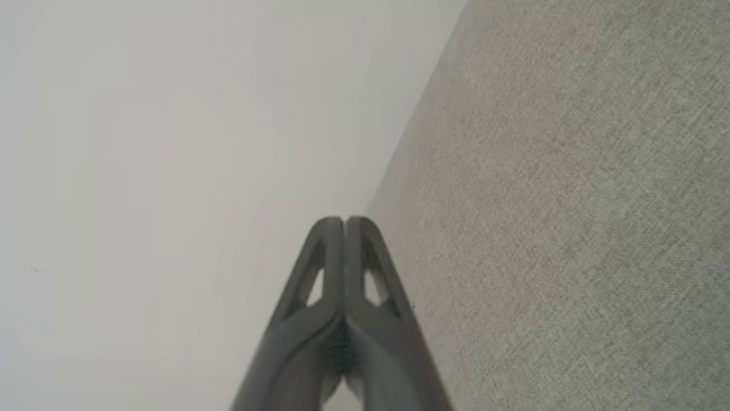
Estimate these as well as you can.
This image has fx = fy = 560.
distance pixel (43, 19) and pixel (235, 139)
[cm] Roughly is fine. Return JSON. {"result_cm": 23}
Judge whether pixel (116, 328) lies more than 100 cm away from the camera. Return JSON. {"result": false}
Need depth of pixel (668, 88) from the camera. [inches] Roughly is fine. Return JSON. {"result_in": 7}
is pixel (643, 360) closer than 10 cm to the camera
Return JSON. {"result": false}
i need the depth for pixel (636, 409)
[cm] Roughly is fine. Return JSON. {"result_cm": 17}
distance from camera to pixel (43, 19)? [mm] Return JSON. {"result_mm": 541}
